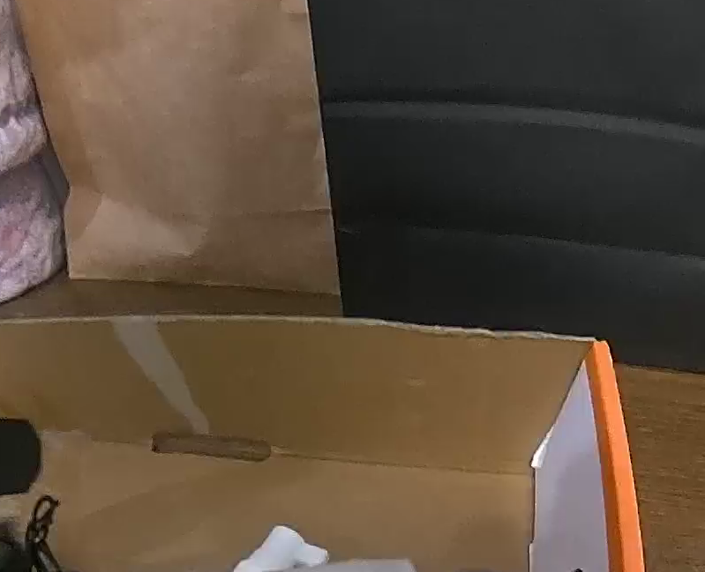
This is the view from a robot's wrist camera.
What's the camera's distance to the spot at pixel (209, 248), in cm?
Roughly 39.7 cm from the viewpoint.
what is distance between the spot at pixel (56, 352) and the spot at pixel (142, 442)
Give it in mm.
It comes to 60 mm.
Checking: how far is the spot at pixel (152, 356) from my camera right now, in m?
The depth is 0.269 m.
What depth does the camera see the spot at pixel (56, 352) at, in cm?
It's roughly 27.8 cm from the lens.
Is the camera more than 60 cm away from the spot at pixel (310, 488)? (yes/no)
No.
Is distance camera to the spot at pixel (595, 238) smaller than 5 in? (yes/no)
No.
